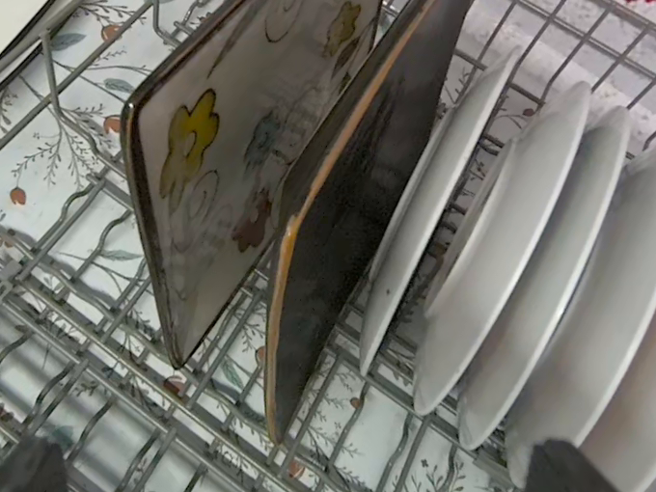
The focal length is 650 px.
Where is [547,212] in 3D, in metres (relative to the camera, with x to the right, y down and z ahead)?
(0.086, -0.015, 0.265)

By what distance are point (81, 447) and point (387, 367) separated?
17.4cm

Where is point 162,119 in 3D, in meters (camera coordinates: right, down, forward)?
(-0.055, -0.040, 0.209)

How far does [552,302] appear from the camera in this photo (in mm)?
269

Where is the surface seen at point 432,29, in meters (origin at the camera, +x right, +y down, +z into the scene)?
(0.043, -0.085, 0.261)

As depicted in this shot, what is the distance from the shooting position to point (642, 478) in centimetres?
28.2

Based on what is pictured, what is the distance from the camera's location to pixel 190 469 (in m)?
0.365

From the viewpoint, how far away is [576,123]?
28.0cm

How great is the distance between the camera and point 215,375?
385 millimetres

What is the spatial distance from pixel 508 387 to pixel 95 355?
0.724 ft

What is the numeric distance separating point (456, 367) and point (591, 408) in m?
0.052

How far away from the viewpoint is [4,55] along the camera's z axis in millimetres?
393

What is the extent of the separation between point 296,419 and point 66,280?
150 mm

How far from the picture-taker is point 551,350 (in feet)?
0.933

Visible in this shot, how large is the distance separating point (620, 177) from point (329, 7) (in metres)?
0.145

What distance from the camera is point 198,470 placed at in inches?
14.22

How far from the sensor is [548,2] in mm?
507
